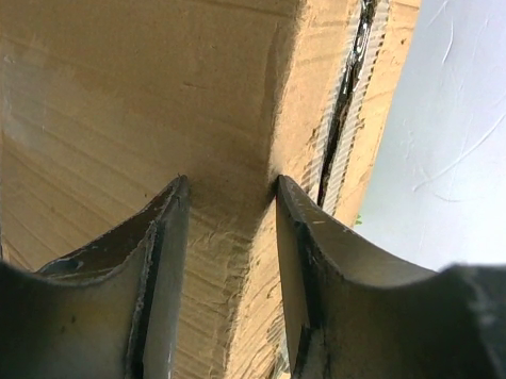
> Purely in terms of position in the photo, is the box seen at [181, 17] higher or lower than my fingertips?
The box seen at [181, 17] is higher in the photo.
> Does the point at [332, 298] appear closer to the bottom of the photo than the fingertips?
Yes.
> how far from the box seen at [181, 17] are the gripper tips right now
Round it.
Estimated at 6cm.
